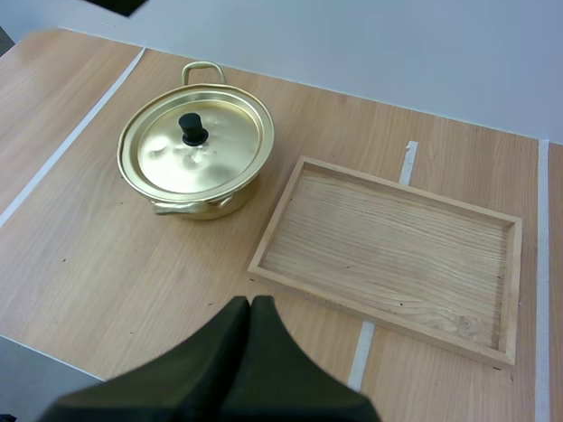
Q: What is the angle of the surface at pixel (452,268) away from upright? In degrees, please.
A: 90 degrees.
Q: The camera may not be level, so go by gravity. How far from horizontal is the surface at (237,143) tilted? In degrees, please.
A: 9 degrees.
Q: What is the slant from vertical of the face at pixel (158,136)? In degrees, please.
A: 78 degrees.
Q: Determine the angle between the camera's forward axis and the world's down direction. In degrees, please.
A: 30 degrees.
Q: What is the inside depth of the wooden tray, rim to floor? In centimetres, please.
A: 1.6 cm.
